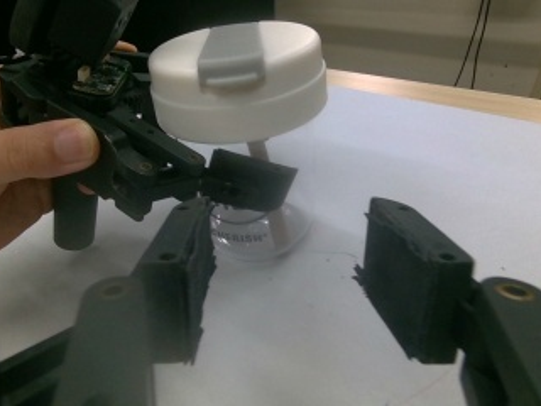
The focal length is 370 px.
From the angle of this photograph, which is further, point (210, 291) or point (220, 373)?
point (210, 291)

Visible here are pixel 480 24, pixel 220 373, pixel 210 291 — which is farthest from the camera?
pixel 480 24

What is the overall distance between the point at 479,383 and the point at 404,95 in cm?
41.5

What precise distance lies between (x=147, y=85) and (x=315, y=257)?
13.1cm

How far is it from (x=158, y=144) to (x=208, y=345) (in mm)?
98

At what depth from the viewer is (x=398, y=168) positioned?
10.86 inches

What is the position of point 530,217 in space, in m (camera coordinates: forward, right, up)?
(0.224, 0.154, -0.009)

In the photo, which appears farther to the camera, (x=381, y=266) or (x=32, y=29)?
(x=32, y=29)

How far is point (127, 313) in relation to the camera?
0.059 m

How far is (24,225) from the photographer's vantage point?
0.602ft

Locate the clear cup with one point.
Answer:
(259, 229)

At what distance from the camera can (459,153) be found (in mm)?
285

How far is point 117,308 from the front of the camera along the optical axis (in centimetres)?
6.0

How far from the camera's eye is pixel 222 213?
18.4cm

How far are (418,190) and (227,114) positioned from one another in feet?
0.536

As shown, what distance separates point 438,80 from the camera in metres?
1.390

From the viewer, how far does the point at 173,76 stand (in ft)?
0.468

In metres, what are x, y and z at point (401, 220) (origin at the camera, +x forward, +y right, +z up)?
(0.088, 0.031, -0.004)
